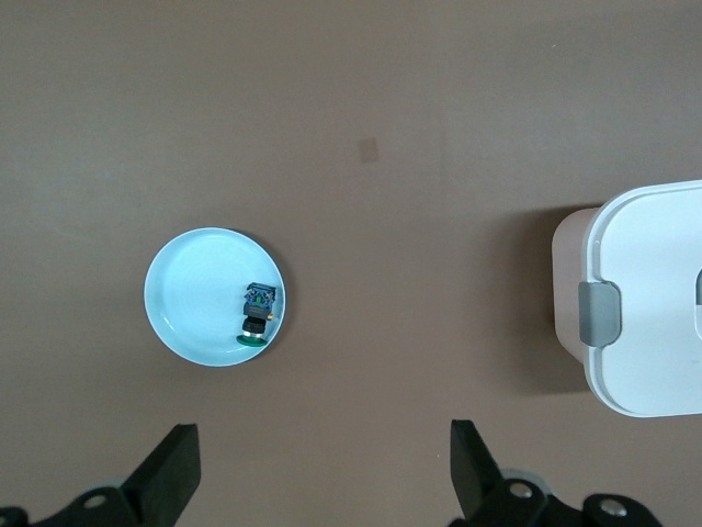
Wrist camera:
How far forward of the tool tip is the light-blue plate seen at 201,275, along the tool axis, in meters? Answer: 0.403 m.
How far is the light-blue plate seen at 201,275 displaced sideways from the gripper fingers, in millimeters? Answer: Left 194 mm.
